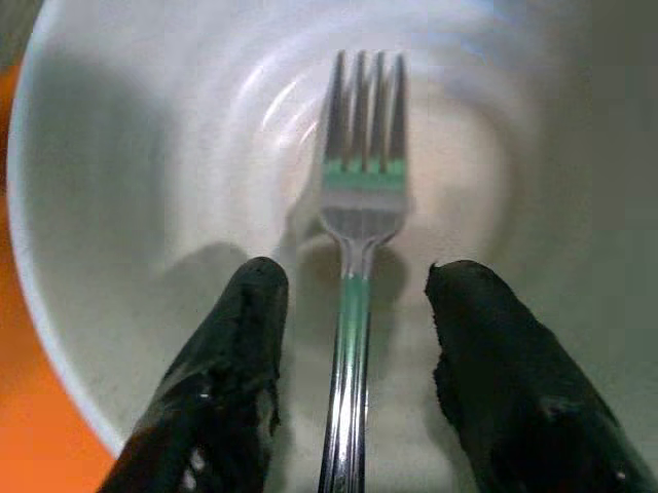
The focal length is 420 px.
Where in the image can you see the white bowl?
[123,205]

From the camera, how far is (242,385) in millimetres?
66

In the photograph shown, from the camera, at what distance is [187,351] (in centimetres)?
6.9

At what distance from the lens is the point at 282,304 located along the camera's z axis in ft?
0.295

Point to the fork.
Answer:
(359, 205)

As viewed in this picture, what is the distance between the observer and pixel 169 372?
0.068 metres

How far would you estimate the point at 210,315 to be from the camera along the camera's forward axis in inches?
3.02

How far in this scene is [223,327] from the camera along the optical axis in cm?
7.2
